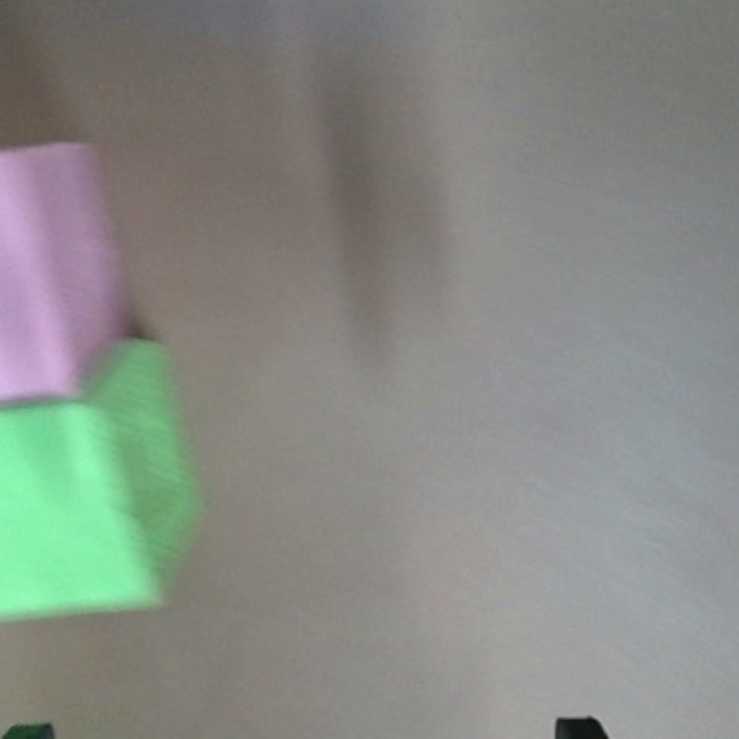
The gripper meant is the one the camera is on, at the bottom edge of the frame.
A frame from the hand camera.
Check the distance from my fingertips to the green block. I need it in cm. 9.8
